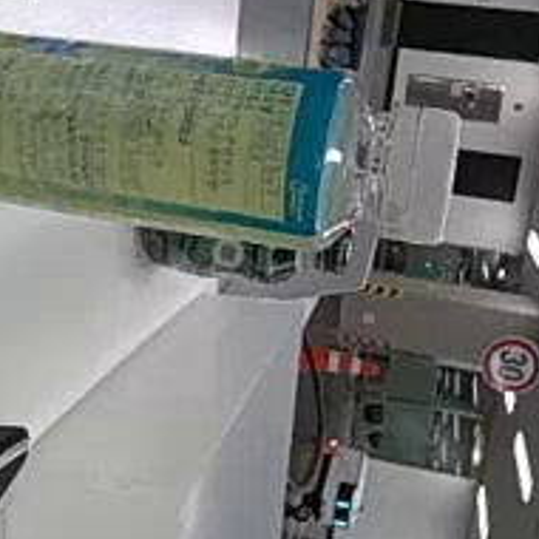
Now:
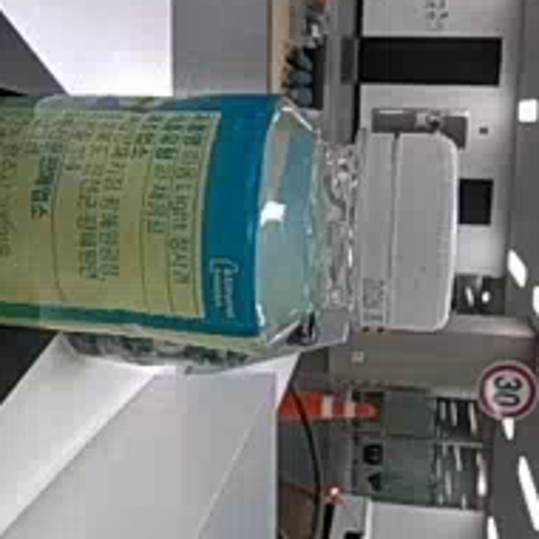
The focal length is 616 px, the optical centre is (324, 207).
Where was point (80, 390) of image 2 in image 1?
[145, 294]
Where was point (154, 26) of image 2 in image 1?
out of view
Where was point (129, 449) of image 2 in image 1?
[181, 347]
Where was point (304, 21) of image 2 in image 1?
out of view
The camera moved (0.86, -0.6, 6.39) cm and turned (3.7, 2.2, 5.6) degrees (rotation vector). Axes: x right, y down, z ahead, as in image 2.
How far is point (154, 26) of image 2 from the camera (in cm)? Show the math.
Match in image 1: out of view, so can't triangulate
Depth ~ 42.3 cm
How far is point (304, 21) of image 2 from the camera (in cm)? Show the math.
Match in image 1: out of view, so can't triangulate
Depth ~ 501.1 cm
